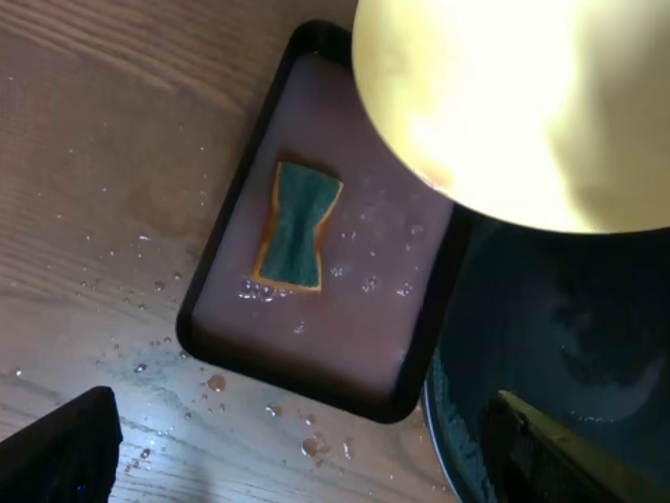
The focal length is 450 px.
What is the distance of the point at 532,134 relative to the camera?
221 mm

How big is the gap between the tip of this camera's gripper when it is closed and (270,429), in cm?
28.2

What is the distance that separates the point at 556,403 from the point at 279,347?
24.9cm

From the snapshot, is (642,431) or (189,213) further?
(642,431)

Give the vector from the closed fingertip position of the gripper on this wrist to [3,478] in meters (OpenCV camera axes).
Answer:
(-0.036, -0.003, -0.038)

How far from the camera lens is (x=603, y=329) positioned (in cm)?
42.5

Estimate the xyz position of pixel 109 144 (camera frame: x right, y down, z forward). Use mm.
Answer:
(-175, -83, 337)

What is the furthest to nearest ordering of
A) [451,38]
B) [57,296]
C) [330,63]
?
[330,63] > [57,296] > [451,38]

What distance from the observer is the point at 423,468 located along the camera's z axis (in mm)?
381

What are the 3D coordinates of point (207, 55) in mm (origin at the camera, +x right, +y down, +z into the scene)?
(-104, -159, 360)

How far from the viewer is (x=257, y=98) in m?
0.367

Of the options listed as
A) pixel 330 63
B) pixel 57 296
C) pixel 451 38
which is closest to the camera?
pixel 451 38

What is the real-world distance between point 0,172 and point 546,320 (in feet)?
1.509

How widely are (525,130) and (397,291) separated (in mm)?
189

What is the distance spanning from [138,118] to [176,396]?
0.218 metres

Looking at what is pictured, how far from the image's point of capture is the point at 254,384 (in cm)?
35.2

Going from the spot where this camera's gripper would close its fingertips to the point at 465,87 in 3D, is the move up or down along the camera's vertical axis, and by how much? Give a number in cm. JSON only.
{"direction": "up", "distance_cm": 11.0}

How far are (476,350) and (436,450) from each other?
0.292ft

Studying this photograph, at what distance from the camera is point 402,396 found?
375mm

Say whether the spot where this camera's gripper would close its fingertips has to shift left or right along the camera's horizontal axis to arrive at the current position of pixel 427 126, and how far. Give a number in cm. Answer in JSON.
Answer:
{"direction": "right", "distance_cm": 5.3}

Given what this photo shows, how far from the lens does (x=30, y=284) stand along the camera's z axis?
0.317m

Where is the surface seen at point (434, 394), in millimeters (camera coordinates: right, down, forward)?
(81, 117, 379)

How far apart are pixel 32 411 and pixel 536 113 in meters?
0.374

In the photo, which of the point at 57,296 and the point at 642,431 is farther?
the point at 642,431

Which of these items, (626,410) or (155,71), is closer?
(155,71)

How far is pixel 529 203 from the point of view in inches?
8.93

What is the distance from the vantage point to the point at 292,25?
378 millimetres
